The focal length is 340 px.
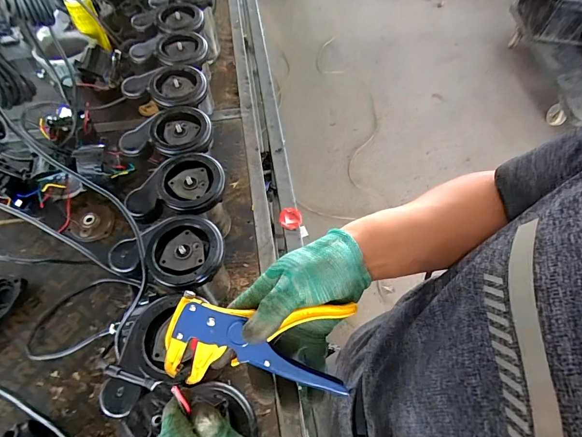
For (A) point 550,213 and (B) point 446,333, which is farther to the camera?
(B) point 446,333

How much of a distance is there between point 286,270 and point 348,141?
1.649 metres

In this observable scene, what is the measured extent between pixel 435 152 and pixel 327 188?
0.672 metres

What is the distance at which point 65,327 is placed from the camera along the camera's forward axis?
62.4 cm

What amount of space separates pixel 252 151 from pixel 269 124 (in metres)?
0.096

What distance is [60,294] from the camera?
25.76 inches

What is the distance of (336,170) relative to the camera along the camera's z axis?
5.755ft

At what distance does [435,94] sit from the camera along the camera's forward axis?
6.987 ft

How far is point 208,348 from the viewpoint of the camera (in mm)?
294

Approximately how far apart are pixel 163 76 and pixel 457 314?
2.252 feet

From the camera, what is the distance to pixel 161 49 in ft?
2.359

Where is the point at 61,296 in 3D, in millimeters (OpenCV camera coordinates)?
(-446, 152, 653)

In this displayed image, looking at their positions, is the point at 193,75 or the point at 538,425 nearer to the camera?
the point at 538,425

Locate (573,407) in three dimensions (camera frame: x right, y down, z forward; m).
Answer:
(0.146, 0.098, 0.173)

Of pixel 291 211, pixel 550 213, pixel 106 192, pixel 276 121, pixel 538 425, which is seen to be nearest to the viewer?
pixel 538 425

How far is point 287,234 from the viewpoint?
2.380 ft

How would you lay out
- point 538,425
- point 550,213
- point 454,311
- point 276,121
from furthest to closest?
point 276,121 → point 454,311 → point 550,213 → point 538,425

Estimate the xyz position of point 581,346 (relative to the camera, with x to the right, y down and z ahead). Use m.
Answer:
(0.154, 0.068, 0.177)

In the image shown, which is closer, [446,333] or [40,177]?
[446,333]

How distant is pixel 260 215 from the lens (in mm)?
742

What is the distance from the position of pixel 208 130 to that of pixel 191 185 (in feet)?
0.407

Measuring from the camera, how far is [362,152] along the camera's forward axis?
182.5 cm

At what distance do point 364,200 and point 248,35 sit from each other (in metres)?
0.968
